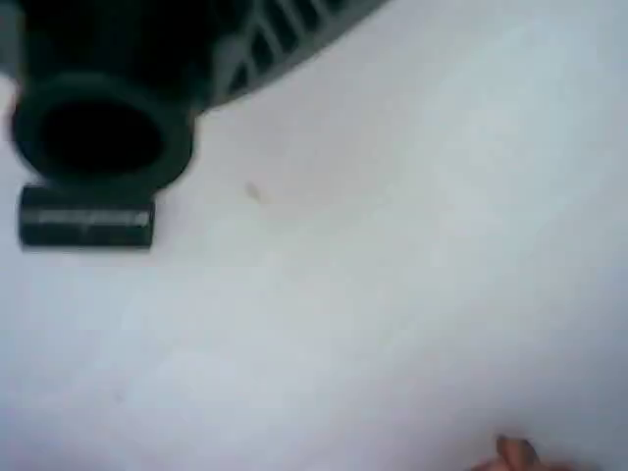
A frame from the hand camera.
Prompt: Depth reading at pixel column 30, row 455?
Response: roughly 21.1 cm

